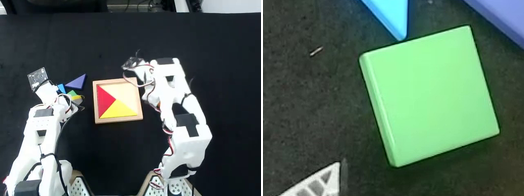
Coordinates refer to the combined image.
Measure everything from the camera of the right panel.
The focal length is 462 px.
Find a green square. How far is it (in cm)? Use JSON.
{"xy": [430, 96], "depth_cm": 13.9}
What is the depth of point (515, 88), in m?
0.152
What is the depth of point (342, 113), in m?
0.143
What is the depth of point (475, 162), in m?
0.150
